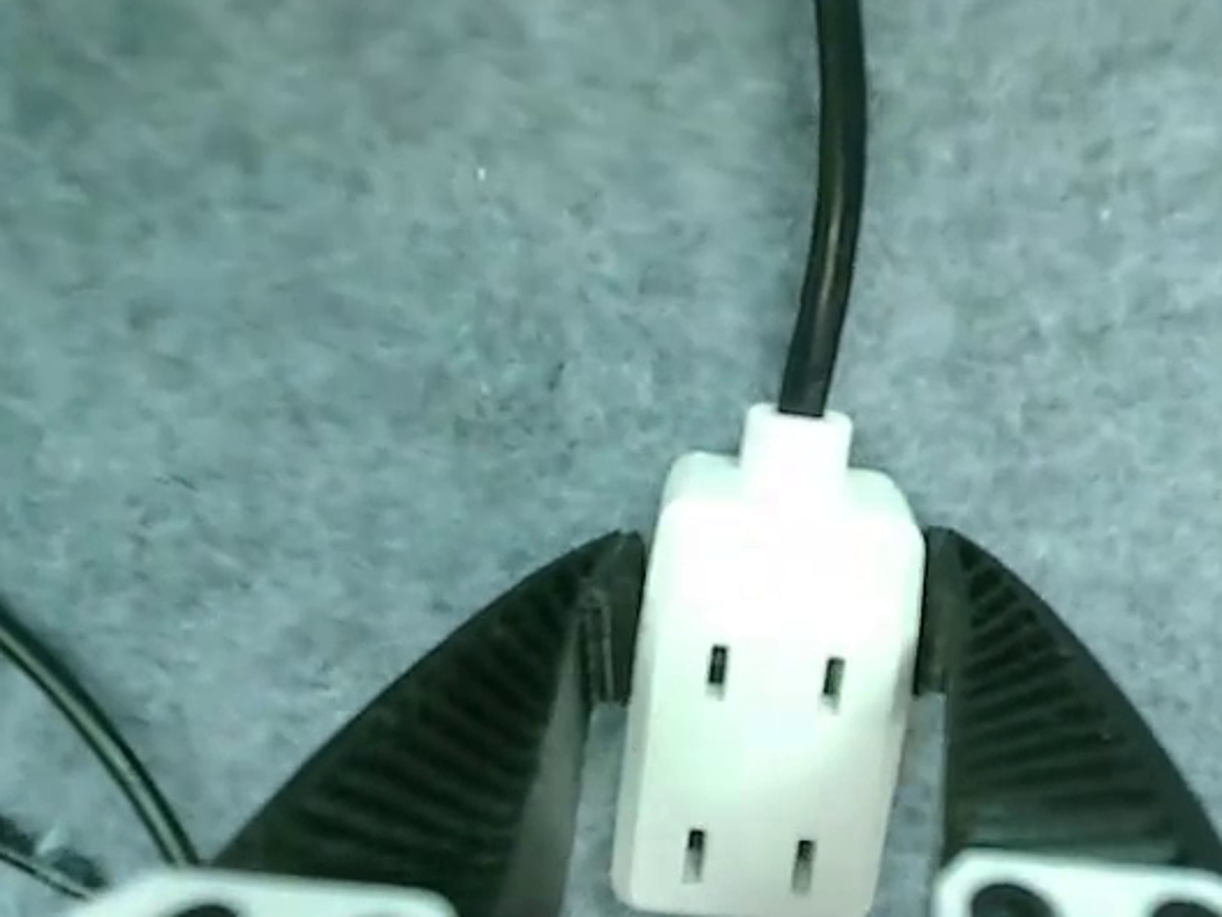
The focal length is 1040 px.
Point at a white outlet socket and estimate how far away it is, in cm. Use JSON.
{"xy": [767, 746], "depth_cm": 10.8}
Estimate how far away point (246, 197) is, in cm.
10.6
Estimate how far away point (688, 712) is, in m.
0.108
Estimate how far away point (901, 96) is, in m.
0.103
